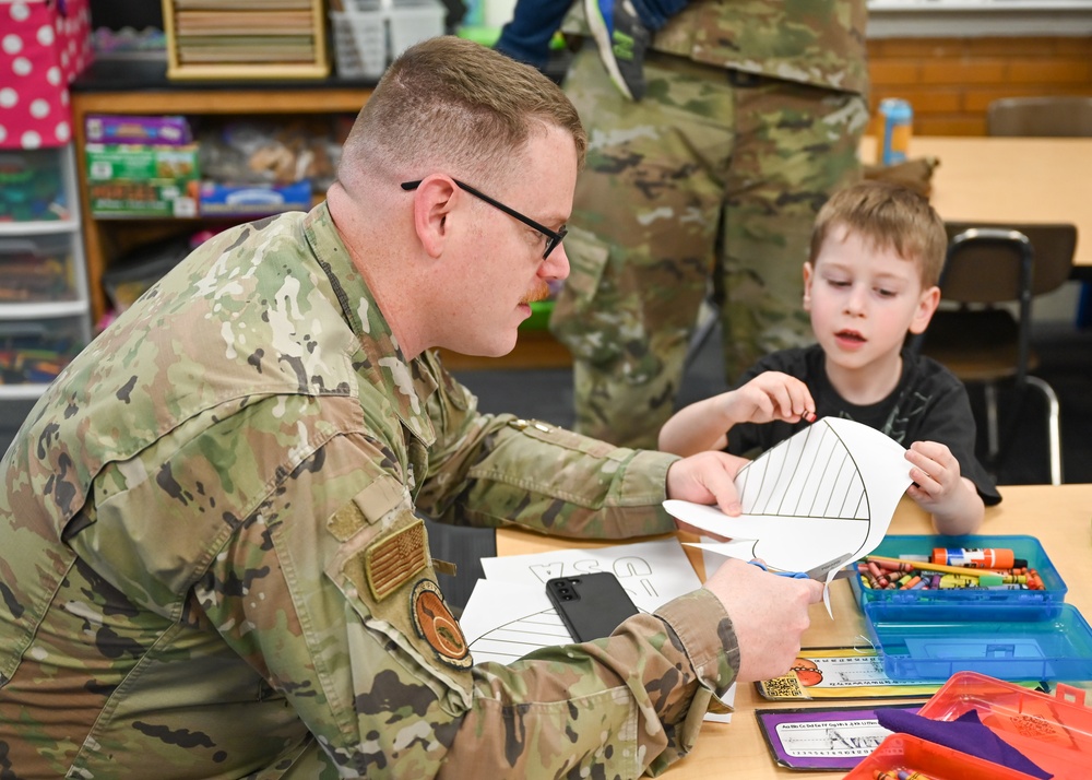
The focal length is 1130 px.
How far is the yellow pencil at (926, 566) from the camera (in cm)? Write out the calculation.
Opposite edges: (866, 558), (1003, 574)
True size across the view ≈ 15.6 cm
Size in pixels = sqrt((1003 - 866)^2 + (574 - 558)^2) = 138 px
Depth = focal length * true size / size in pixels = 1130 * 15.6 / 138 = 127.7 cm
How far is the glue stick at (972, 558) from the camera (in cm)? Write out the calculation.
Opposite edges: (930, 557), (1014, 559)
True size across the view ≈ 9.7 cm
Size in pixels = sqrt((1014 - 930)^2 + (559 - 557)^2) = 84 px
Depth = focal length * true size / size in pixels = 1130 * 9.7 / 84 = 130.5 cm
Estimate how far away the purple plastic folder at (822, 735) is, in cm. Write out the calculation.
Opposite edges: (763, 737), (891, 733)
True size across the view ≈ 11.8 cm
Size in pixels = sqrt((891 - 763)^2 + (737 - 733)^2) = 128 px
Depth = focal length * true size / size in pixels = 1130 * 11.8 / 128 = 104.2 cm
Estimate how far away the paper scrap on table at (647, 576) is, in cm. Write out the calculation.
Opposite edges: (462, 614), (700, 587)
True size across the view ≈ 27.9 cm
Size in pixels = sqrt((700 - 462)^2 + (614 - 587)^2) = 240 px
Depth = focal length * true size / size in pixels = 1130 * 27.9 / 240 = 131.4 cm
